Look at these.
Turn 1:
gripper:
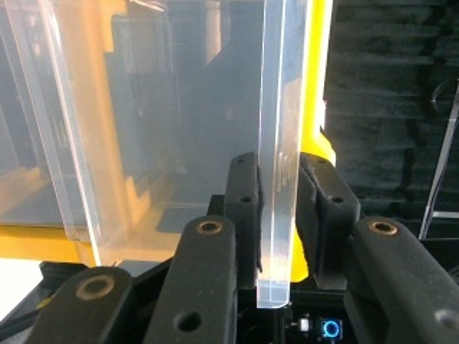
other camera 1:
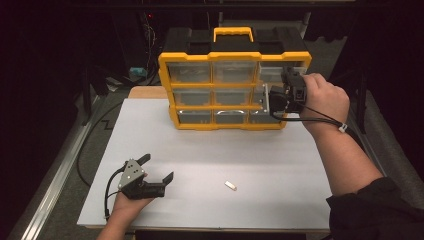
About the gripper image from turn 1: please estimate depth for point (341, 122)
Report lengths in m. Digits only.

1.94

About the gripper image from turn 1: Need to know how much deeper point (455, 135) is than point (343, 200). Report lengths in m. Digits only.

1.79

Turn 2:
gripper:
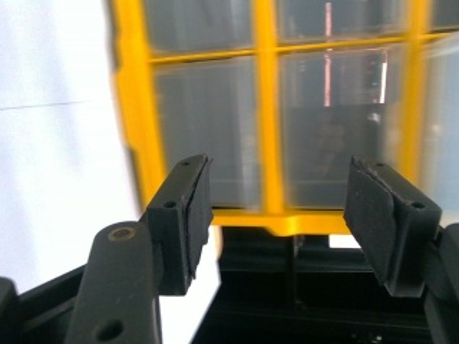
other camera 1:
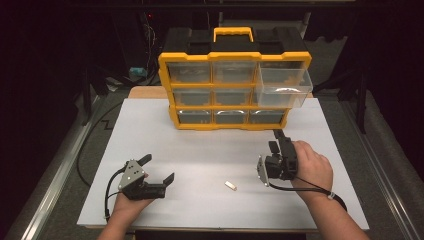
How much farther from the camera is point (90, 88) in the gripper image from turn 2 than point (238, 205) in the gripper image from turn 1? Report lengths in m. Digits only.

0.13

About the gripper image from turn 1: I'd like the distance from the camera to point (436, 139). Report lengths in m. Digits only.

1.88

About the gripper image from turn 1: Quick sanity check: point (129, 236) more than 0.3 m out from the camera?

no

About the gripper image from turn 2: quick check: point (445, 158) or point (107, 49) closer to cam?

point (445, 158)

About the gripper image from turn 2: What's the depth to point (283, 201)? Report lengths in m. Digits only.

0.24

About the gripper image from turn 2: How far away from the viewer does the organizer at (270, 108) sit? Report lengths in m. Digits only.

0.22

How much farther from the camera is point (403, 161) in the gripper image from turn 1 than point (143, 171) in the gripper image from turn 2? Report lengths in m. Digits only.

1.71

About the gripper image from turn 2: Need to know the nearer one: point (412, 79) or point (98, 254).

point (98, 254)

